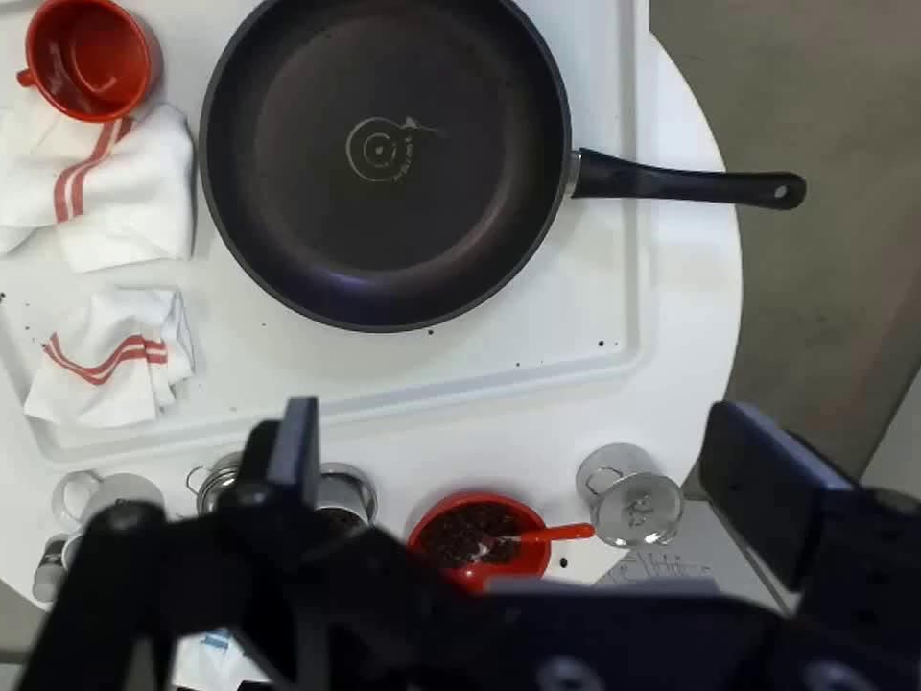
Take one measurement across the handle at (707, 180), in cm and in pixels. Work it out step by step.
Physical size ≈ 18.6 cm
Edges: (577, 173), (806, 186)
Size in pixels = √((806 − 577)² + (186 − 173)²) = 229 px
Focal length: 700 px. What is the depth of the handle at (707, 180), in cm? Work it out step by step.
Distance from the camera = focal length × physical size ÷ size in pixels = 700 × 18.6 ÷ 229 = 56.9 cm
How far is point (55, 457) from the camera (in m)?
0.764
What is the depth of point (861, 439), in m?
1.773
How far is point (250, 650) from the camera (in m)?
0.112
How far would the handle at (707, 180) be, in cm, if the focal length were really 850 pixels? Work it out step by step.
Distance from the camera = focal length × physical size ÷ size in pixels = 850 × 18.6 ÷ 229 = 69.0 cm
